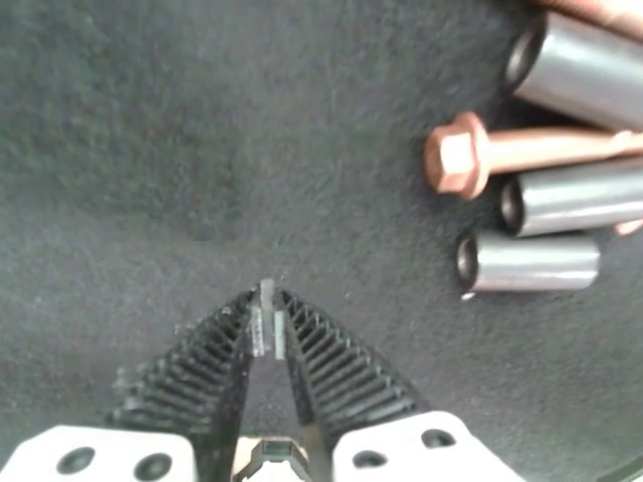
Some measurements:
Q1. From this vantage point, how far off is the short sleeve seen at column 527, row 262? Reply in plain English.
A1. Maybe 12 cm.

